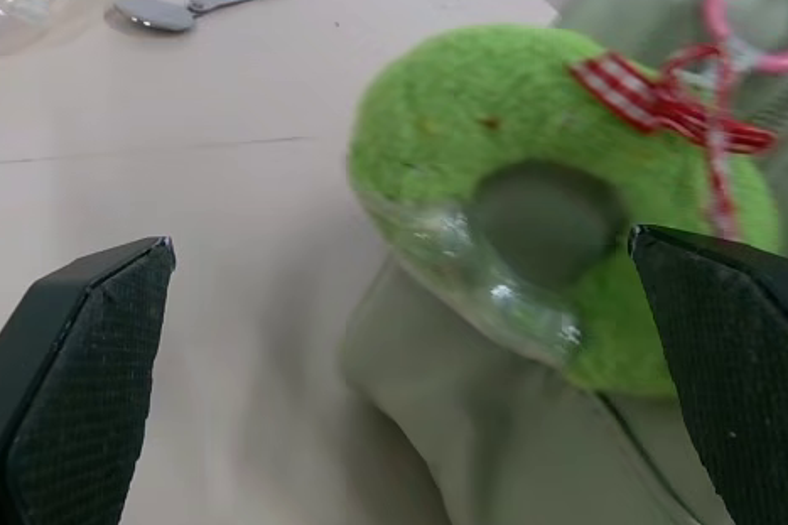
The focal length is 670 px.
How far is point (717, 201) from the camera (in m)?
0.109
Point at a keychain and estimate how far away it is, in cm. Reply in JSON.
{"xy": [549, 218], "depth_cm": 12.2}
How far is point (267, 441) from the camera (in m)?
0.183
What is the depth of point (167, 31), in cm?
32.3
